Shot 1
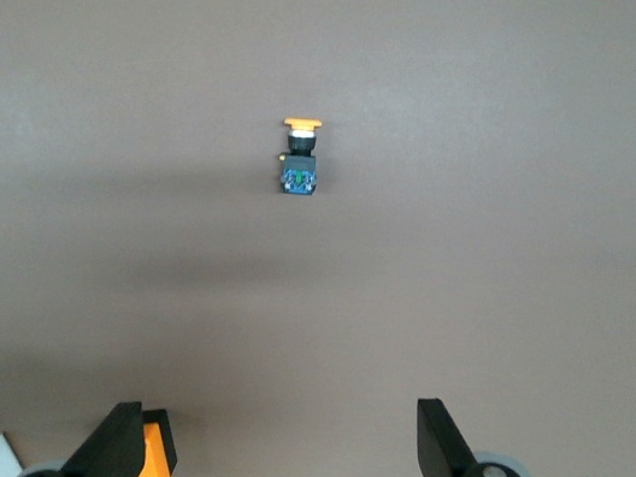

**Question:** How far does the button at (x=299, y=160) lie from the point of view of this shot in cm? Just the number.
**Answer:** 49

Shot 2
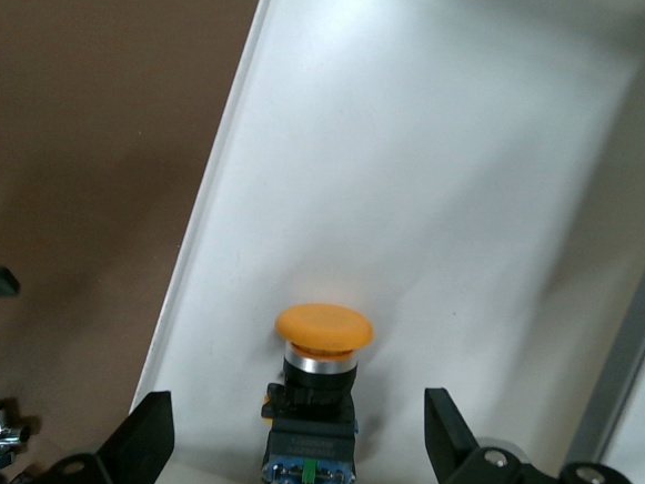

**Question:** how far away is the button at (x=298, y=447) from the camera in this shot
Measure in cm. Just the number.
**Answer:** 17

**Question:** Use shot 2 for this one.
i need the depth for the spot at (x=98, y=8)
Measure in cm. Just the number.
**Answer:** 38

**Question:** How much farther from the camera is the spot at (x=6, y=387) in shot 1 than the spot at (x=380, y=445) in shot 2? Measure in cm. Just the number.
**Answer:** 36

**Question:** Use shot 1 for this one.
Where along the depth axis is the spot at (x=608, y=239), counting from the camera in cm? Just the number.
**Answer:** 53

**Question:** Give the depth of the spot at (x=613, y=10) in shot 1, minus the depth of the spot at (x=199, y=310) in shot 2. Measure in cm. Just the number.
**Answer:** 28

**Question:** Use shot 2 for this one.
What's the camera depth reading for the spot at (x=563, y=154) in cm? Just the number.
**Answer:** 18

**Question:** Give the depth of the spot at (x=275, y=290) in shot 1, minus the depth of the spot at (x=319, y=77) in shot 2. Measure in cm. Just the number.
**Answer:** 36

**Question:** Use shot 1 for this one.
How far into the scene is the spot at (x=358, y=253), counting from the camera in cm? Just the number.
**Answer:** 53

